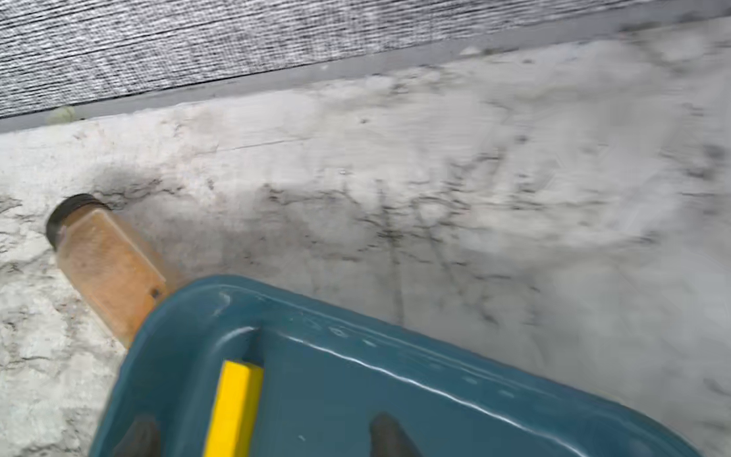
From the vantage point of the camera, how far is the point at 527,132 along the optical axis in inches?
11.44

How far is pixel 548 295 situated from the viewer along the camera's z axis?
26.5 cm

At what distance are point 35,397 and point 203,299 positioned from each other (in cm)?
15.8

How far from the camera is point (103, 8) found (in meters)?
0.260

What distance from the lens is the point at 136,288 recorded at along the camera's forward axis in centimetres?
23.1

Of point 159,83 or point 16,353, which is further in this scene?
point 159,83

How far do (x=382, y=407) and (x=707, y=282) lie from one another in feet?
0.554

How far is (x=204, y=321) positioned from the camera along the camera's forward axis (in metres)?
0.236

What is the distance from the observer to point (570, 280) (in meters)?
0.266

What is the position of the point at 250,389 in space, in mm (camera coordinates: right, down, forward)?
(-62, 79, 232)

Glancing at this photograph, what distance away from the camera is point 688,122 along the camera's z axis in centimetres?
28.7

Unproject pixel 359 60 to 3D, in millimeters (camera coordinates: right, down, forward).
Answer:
(-7, -110, 309)

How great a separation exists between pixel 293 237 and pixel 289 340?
60mm

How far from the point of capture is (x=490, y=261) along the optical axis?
0.271 meters

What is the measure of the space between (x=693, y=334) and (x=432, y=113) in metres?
0.165

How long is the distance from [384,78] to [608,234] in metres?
0.153

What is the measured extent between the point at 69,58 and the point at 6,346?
20.5cm

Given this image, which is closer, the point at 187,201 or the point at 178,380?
the point at 178,380

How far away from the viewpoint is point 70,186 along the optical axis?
0.301m

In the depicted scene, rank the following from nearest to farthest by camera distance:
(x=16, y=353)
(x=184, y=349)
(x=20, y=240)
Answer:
(x=184, y=349) → (x=16, y=353) → (x=20, y=240)

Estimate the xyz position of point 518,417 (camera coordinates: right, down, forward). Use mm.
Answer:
(70, 84, 245)

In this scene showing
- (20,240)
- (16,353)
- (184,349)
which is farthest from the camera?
(20,240)

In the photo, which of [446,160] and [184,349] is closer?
[184,349]
